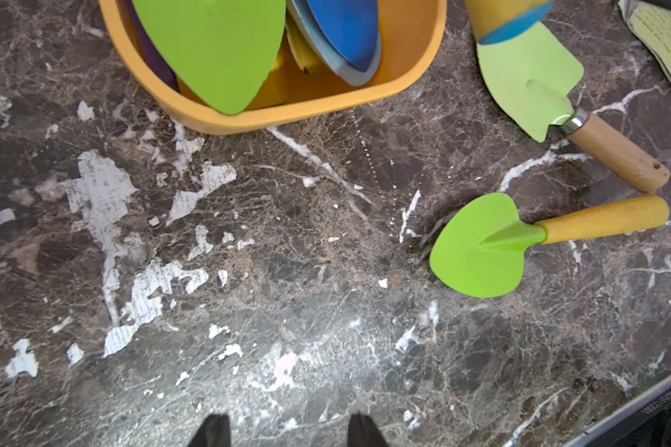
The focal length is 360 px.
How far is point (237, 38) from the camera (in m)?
0.162
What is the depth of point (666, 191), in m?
0.344
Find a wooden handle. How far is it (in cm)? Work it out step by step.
Location: (643, 213)
Edge pixels: (547, 232), (668, 208)
Apparent span = sqrt((668 - 547)^2 + (232 - 208)^2) = 123 px
True span: about 10.1 cm
Distance from the camera = focal length * true span / apparent span = 360 * 10.1 / 123 = 29.6 cm
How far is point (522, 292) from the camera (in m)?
0.287
